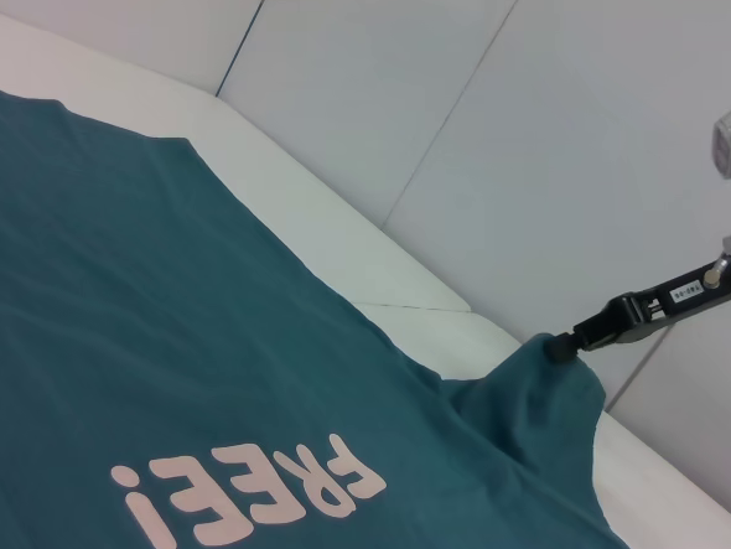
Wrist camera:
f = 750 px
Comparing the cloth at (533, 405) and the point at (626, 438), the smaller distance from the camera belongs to the cloth at (533, 405).
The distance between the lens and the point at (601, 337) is 56.8cm.
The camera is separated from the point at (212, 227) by 65.6cm.
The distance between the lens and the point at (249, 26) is 114.1cm.
